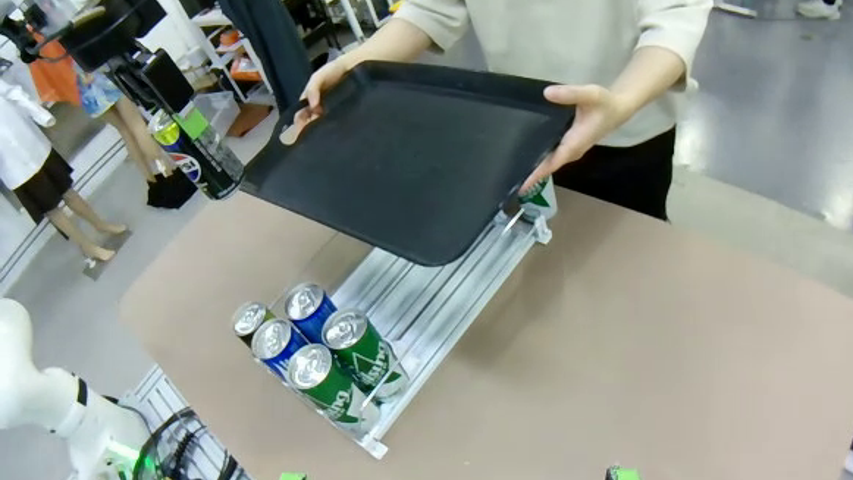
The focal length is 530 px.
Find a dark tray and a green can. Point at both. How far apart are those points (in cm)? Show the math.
Dark tray: pixel (419, 150), depth: about 61.1 cm
Green can: pixel (314, 375), depth: about 52.2 cm
Gap in the image plane: about 27.3 cm
Depth gap = 61.1 - 52.2 = 8.9 cm
Straight-line distance = sqrt(gap in the image plane^2 + depth gap^2) = sqrt(27.3^2 + 8.9^2) = 28.7 cm
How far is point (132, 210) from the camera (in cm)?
298.2
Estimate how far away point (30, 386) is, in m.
0.635
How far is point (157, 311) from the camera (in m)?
0.888
